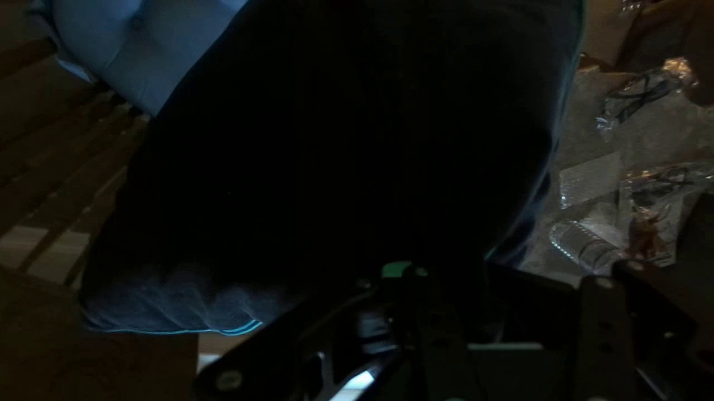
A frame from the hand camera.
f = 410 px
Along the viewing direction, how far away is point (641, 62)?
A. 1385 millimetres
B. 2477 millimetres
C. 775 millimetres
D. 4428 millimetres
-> C.
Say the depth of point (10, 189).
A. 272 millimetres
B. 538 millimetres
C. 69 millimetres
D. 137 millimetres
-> B.
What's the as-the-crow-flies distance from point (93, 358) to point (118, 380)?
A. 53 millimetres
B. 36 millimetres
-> B.
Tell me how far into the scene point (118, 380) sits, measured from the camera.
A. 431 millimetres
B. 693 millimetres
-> A.
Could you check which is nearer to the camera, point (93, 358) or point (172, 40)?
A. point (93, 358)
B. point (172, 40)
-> A.
